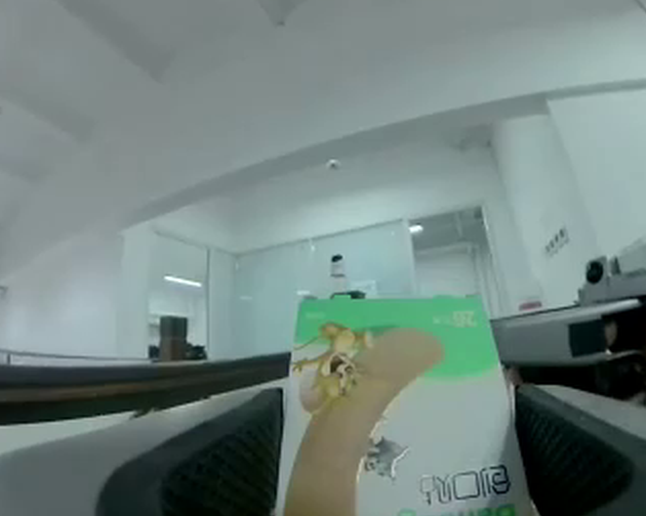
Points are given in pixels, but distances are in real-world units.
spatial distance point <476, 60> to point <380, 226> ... 2.60 m
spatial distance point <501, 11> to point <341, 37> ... 1.31 m
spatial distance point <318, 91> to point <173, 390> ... 2.25 m
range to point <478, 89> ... 1.64 m
